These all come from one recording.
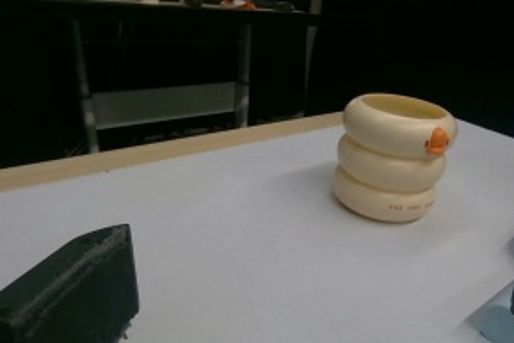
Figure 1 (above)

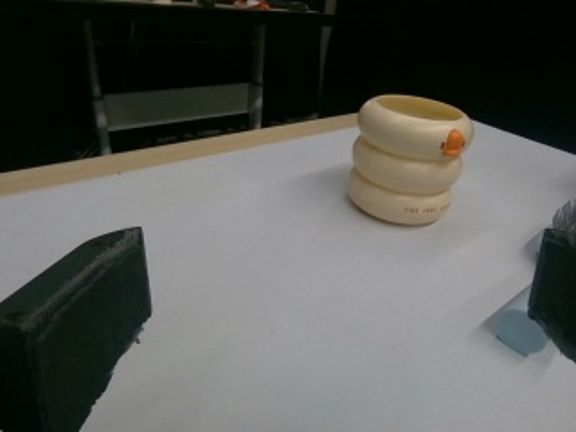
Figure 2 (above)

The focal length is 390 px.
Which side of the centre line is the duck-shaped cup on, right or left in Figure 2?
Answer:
right
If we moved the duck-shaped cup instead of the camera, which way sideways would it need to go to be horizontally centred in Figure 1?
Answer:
left
